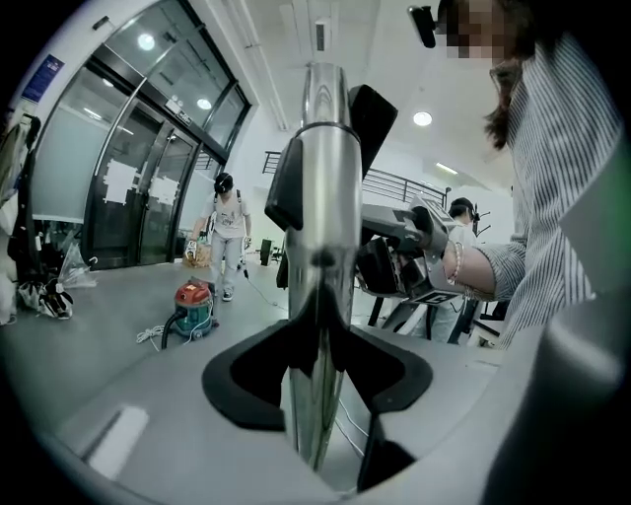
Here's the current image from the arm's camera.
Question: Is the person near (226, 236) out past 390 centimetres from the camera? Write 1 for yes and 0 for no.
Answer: 0

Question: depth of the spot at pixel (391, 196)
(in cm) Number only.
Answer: 409.2

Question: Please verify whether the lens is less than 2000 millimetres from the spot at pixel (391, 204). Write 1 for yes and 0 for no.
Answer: 0

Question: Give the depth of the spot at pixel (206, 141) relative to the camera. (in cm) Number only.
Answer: 229.9

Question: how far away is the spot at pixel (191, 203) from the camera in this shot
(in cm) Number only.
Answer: 256.4

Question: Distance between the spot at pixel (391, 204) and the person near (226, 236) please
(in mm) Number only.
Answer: 4333

